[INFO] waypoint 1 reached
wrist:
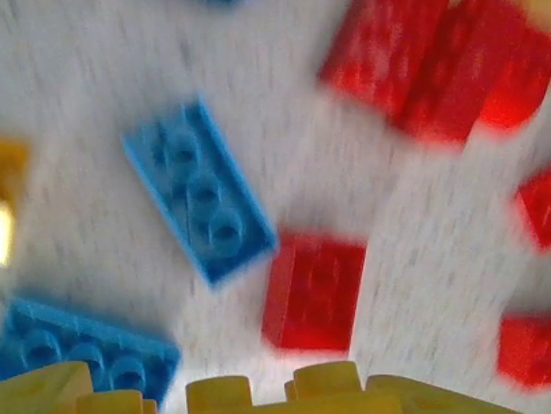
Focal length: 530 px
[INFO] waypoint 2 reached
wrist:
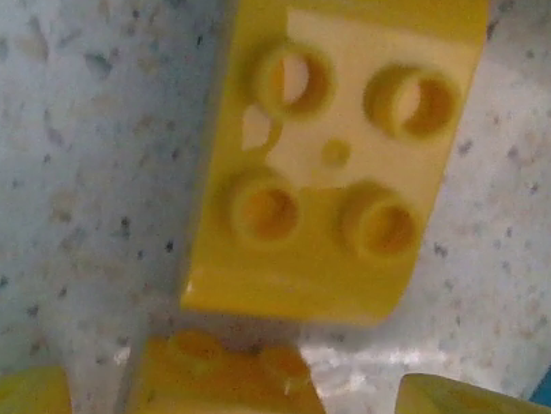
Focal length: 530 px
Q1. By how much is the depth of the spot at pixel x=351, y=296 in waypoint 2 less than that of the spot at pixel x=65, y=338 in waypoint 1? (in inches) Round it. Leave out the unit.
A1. 4

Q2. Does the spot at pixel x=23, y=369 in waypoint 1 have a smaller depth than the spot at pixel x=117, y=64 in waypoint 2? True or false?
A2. false

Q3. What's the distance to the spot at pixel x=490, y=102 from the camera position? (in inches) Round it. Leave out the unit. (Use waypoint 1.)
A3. 9

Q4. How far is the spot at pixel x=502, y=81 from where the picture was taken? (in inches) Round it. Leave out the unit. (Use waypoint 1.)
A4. 9

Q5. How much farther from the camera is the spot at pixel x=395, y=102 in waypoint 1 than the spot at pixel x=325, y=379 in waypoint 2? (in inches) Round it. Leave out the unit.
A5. 4

